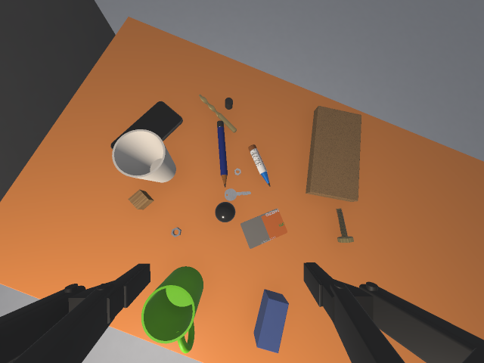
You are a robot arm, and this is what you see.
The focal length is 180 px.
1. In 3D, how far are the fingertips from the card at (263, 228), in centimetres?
Distance from the claw tips to the card at (263, 228) is estimated at 26.1 centimetres.
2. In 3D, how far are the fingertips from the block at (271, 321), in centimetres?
Distance from the claw tips to the block at (271, 321) is estimated at 26.5 centimetres.
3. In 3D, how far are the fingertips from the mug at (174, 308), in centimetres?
Distance from the claw tips to the mug at (174, 308) is estimated at 28.1 centimetres.
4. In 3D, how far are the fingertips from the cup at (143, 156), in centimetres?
Distance from the claw tips to the cup at (143, 156) is estimated at 30.2 centimetres.
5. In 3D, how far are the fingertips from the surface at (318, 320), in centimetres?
Distance from the claw tips to the surface at (318, 320) is estimated at 34.8 centimetres.
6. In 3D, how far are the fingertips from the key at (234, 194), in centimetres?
Distance from the claw tips to the key at (234, 194) is estimated at 26.0 centimetres.
